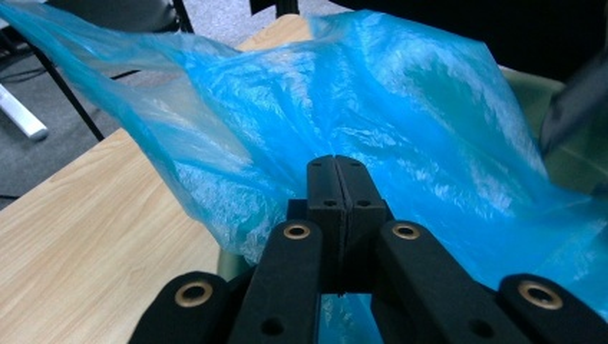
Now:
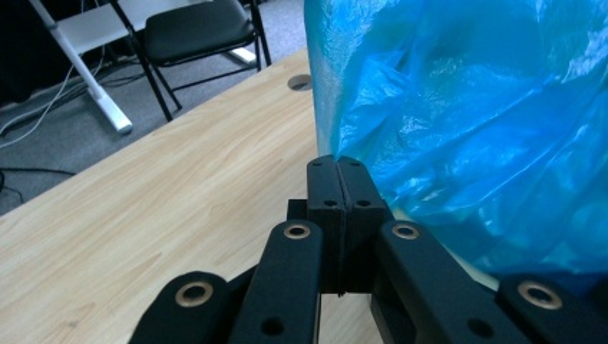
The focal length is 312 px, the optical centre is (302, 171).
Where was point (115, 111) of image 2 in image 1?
[22, 113]
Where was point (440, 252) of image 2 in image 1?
on the gripper
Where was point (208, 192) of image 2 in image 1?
[125, 254]
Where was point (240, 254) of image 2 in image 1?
hidden
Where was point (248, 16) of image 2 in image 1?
[169, 1]
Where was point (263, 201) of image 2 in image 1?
[191, 259]
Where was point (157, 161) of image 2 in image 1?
[58, 217]
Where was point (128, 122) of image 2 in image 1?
[41, 126]
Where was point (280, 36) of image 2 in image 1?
[211, 15]
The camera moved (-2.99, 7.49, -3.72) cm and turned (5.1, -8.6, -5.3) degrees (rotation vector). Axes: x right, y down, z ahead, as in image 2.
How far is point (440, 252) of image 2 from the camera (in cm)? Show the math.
Same point in image 1: it moves with the camera, so can't triangulate
Depth by eye ~ 6.6 cm
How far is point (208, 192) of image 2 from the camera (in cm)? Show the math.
Same point in image 1: (125, 254)
Lens distortion: small
With the camera's turn undone = (125, 254) rotated by (-5.1, 8.6, 5.3) degrees = (171, 263)
Parallax in y = 263 - 192 = 71 px
Pixels from centre = 263 - 171 = 92 px
Depth = (focal length * move down - pixels from centre * move ahead) / parallax = (312 * 7.49 - 92 * (-3.72)) / 71 = (2336.88 - (-342.24)) / 71 = 2679.12 / 71 = 37.7 cm
